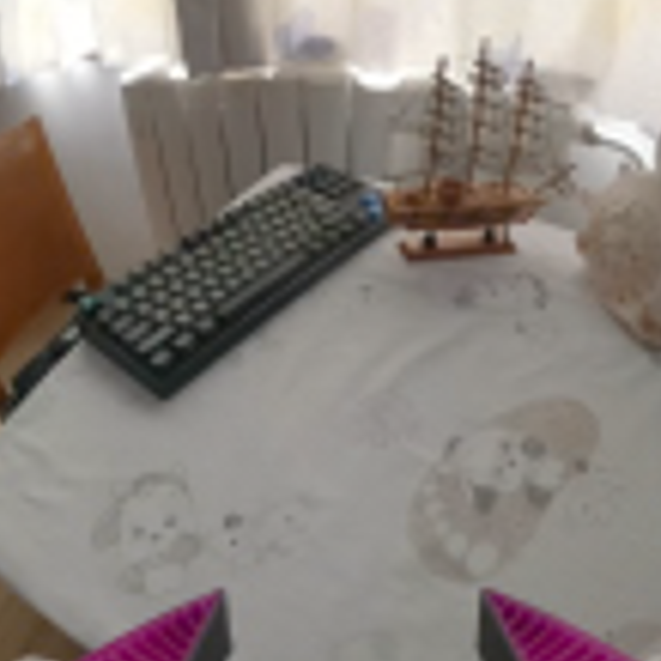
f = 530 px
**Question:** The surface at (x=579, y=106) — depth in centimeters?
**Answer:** 67.4

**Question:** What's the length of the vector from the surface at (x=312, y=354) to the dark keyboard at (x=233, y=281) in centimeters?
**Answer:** 9.7

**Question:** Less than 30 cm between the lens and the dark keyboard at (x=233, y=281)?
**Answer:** no

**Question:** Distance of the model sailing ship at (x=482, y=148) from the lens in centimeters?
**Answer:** 47.3

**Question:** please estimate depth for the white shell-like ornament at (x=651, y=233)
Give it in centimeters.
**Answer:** 43.3

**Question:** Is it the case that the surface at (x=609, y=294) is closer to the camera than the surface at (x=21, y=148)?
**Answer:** yes

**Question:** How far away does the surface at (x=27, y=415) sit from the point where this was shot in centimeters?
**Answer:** 39.4

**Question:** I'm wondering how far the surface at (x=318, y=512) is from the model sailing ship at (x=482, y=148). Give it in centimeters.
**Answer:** 36.0

